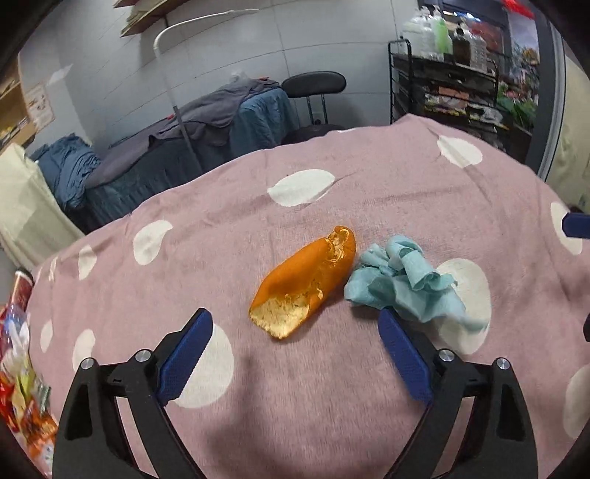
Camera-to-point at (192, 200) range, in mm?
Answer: About 267 mm.
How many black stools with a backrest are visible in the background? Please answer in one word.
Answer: One
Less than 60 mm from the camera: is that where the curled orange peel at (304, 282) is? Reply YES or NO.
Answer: NO
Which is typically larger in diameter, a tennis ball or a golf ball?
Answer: A tennis ball
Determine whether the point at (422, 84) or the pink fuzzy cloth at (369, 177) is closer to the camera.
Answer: Pretty sure it's the pink fuzzy cloth at (369, 177).
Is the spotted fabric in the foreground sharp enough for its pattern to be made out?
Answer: Yes, the pattern on the fabric is clearly visible.
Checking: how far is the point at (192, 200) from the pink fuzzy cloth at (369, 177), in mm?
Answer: Close to 215 mm.
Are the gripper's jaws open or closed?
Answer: The gripper's jaws are open.
